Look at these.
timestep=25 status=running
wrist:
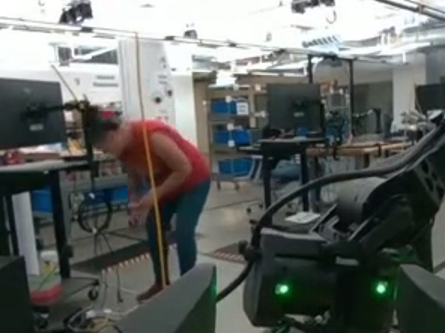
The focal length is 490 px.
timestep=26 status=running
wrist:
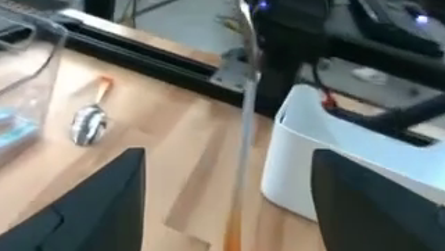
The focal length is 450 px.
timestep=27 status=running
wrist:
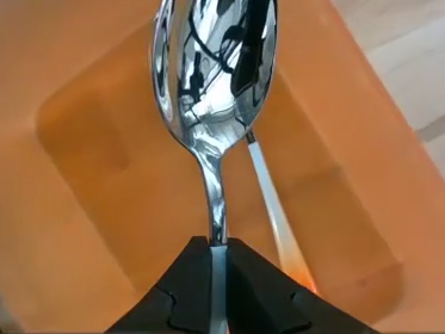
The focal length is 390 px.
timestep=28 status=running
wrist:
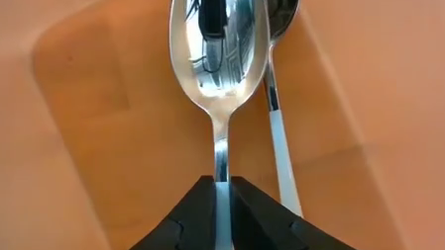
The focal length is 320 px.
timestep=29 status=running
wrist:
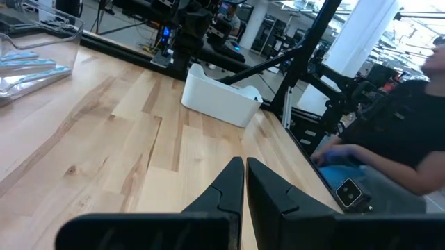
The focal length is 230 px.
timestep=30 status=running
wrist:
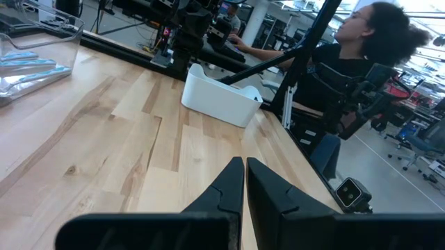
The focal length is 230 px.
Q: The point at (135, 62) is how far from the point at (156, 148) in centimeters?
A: ~41cm
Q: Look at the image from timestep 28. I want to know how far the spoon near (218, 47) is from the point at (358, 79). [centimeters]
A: ~6cm
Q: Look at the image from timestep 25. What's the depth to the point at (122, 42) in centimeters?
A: ~568cm
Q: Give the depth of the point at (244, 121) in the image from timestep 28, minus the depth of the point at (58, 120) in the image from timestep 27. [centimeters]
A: -5cm
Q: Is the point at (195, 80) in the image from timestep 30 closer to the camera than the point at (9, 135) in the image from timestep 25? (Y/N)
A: Y
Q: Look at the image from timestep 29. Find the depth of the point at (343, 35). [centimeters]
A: ~265cm
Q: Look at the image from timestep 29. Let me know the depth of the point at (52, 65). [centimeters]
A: ~45cm
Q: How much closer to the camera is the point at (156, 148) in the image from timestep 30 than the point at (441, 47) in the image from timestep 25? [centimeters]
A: 503cm
